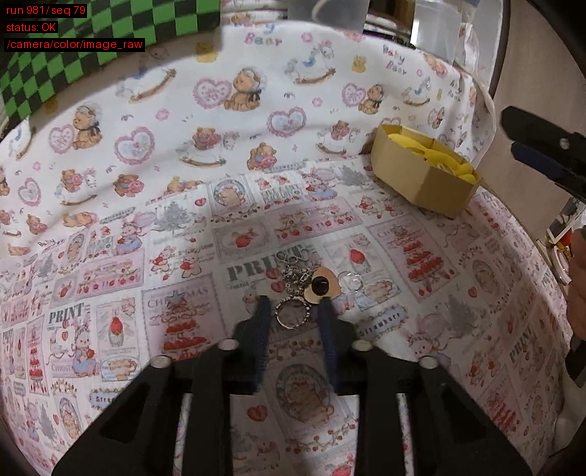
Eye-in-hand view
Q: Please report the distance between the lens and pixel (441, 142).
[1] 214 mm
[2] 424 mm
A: [1]
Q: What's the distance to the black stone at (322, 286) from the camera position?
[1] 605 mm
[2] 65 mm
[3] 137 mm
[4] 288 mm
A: [3]
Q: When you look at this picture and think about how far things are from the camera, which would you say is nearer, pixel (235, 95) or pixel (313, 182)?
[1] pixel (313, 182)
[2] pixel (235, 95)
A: [2]
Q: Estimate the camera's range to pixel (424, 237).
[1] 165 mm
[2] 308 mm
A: [1]
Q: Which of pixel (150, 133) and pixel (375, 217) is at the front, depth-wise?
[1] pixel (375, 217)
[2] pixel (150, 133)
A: [2]
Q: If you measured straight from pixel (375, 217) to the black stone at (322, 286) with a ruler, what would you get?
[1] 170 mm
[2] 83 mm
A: [2]
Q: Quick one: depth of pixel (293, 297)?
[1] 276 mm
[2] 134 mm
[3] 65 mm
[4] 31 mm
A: [2]
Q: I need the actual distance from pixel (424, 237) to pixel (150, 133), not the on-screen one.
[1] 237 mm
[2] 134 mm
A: [1]
